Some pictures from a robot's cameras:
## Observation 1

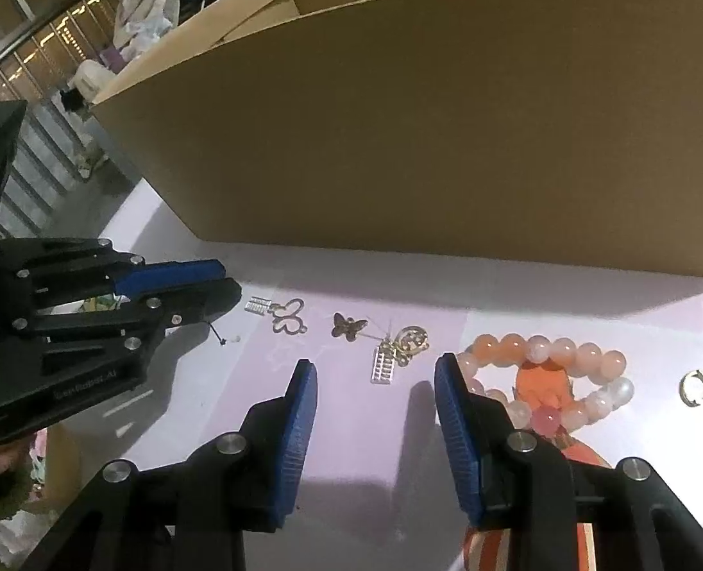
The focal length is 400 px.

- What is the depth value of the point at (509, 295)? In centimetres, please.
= 14.7
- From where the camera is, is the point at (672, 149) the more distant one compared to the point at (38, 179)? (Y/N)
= N
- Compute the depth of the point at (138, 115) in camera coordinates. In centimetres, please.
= 14.6
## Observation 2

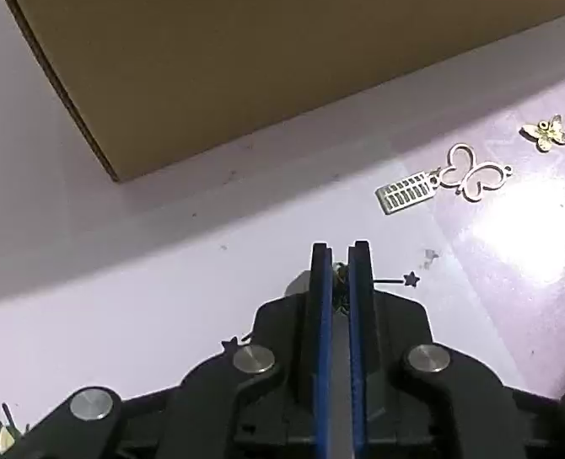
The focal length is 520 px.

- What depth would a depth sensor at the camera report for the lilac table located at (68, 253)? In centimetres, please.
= 14.0
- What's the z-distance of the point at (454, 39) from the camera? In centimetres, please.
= 15.1
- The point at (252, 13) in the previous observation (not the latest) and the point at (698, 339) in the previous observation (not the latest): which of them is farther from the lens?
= point at (252, 13) in the previous observation (not the latest)
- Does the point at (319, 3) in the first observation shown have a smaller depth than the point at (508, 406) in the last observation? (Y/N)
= N
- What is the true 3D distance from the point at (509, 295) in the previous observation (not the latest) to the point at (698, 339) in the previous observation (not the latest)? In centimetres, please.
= 8.1
